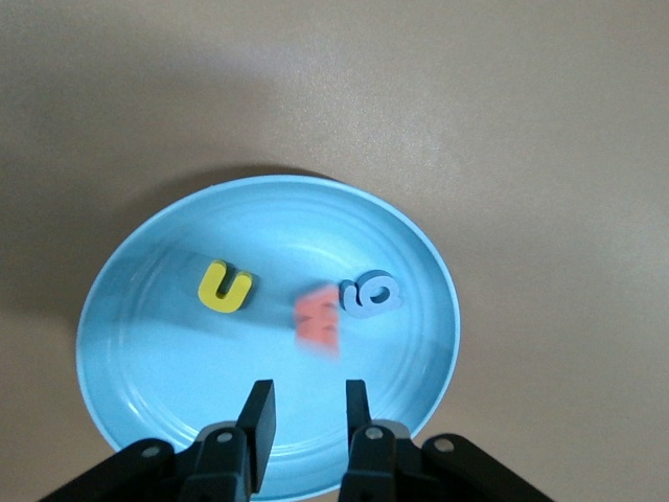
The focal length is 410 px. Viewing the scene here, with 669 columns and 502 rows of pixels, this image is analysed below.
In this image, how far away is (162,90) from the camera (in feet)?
0.597

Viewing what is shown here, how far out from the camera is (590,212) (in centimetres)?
24.6

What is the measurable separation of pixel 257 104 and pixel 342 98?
41 millimetres

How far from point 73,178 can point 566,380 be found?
0.328 m

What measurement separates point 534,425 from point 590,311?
9.4 cm

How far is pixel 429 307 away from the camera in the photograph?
0.232m

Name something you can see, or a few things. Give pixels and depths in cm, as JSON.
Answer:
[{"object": "blue letter", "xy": [370, 296], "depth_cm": 22.8}, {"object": "red-pink letter", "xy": [318, 318], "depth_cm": 22.9}, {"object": "blue plate", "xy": [127, 346], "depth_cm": 20.5}]

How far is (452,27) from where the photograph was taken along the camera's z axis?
7.75 inches

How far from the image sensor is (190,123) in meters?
0.189

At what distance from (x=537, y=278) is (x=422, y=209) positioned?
94mm

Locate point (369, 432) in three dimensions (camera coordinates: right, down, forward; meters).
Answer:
(0.009, 0.052, 0.117)

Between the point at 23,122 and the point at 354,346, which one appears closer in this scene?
the point at 23,122

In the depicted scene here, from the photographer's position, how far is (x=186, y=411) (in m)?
0.230

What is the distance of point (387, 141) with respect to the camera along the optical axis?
209 millimetres

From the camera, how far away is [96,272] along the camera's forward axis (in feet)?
0.663

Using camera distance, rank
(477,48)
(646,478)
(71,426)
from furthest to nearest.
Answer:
1. (646,478)
2. (71,426)
3. (477,48)

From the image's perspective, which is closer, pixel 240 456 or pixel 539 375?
pixel 240 456

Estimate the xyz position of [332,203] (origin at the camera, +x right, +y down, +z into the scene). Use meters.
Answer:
(-0.002, -0.024, 0.200)
